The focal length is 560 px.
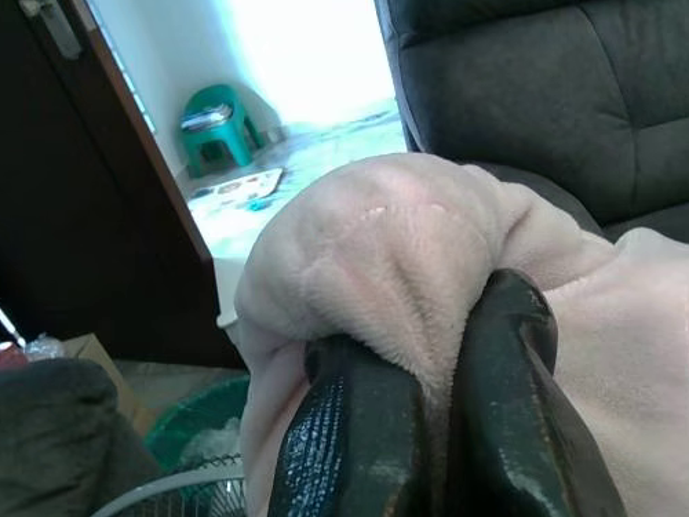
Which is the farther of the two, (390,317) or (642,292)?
(642,292)

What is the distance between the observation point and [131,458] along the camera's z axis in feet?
2.348

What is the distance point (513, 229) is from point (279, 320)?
54 mm

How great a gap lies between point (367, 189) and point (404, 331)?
0.072ft

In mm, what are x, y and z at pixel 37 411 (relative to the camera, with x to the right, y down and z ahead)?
(-316, 158, 595)

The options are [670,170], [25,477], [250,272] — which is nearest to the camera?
[250,272]

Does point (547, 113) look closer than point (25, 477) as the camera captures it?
No

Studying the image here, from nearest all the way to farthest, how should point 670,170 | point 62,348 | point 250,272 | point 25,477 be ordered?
point 250,272
point 25,477
point 670,170
point 62,348

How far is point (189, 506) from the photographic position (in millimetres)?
431

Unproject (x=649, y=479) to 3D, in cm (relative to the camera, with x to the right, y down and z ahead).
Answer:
(4.9, 3.6, 8.7)

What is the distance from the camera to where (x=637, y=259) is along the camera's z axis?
11.2 centimetres

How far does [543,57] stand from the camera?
2.636 ft

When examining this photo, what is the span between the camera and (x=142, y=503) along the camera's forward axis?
0.425m

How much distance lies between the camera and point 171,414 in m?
1.026

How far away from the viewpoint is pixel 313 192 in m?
0.083

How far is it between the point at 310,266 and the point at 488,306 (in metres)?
0.025

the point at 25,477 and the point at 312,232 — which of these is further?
the point at 25,477

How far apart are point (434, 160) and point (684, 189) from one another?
34.38 inches

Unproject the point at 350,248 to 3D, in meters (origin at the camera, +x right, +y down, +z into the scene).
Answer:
(0.001, -0.001, 0.073)

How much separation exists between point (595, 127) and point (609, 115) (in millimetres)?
27

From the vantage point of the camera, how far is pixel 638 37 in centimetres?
79.0

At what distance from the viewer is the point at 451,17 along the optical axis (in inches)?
32.47

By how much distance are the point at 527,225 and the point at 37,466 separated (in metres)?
0.595
